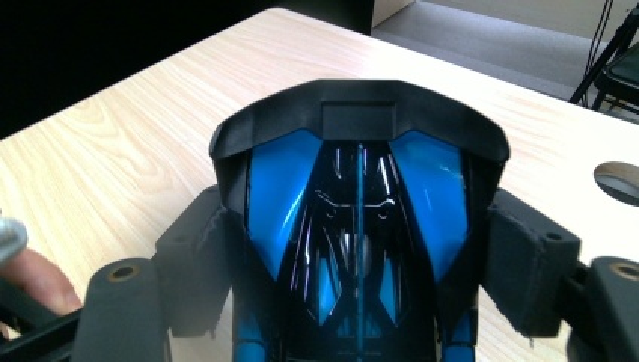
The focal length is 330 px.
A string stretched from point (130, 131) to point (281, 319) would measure 0.38 metres.
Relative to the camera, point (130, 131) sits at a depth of 0.38 metres.
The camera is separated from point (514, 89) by 0.37 metres.
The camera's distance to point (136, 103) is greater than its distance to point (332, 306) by 0.34 metres.
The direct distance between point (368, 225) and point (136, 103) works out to 0.44 metres.
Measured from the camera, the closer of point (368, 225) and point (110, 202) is point (368, 225).
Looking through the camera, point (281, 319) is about 0.08 metres away.
